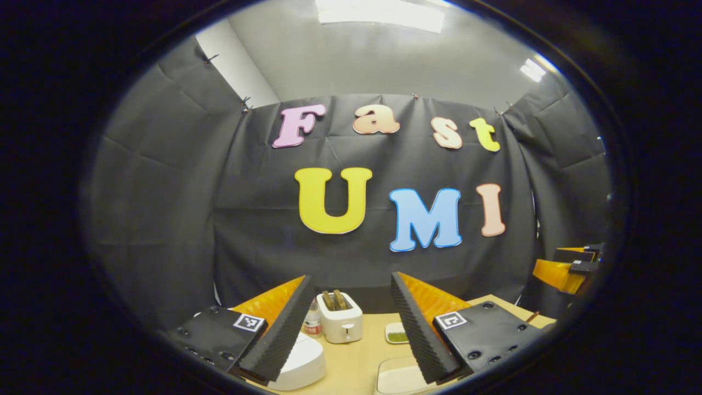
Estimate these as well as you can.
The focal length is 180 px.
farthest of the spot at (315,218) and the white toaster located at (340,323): spot at (315,218)
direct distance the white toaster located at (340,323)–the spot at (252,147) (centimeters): 100.3
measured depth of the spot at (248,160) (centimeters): 79.4
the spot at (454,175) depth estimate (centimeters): 70.2
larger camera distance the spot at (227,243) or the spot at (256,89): spot at (256,89)
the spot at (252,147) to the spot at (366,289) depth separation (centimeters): 21.7
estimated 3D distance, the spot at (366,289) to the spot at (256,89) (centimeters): 288.1
